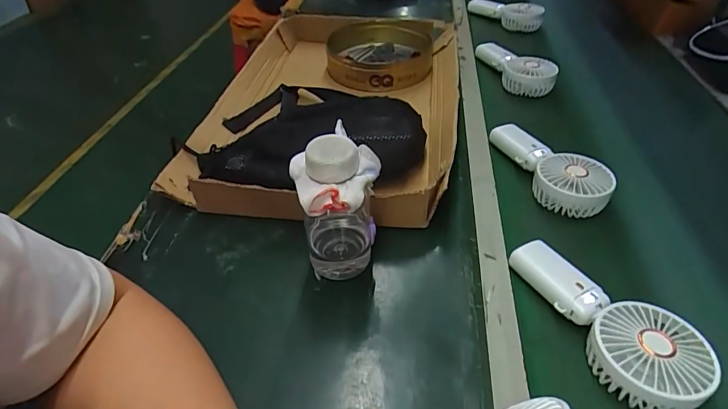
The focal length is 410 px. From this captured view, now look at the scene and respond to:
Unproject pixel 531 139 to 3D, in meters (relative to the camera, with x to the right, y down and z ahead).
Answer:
(0.227, -0.089, 0.554)

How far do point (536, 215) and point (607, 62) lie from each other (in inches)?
24.86

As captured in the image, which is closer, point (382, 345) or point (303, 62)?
point (382, 345)

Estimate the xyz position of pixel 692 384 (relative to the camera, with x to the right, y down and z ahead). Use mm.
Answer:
(252, 138, 314)

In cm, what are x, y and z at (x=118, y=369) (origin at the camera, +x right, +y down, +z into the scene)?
(-16.6, 11.2, 27.8)

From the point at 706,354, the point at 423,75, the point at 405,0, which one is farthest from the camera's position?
the point at 405,0

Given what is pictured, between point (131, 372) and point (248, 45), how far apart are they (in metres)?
1.203

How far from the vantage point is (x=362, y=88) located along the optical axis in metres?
0.683

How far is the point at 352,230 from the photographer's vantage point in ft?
1.402

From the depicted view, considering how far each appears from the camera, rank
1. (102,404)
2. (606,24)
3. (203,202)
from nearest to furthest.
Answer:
(102,404), (203,202), (606,24)

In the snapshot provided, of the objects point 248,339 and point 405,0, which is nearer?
point 248,339

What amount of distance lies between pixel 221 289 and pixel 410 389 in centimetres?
20.6

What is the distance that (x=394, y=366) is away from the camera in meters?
0.351

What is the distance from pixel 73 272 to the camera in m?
0.286

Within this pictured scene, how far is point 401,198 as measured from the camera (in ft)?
1.406

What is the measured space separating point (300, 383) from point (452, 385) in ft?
0.418

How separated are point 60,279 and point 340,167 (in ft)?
0.684

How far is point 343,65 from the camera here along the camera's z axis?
665 mm

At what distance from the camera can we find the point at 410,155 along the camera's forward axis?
0.526 metres

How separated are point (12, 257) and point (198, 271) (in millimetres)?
201

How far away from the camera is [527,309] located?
15.88 inches

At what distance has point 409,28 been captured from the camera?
0.772 m

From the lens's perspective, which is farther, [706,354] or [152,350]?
[706,354]
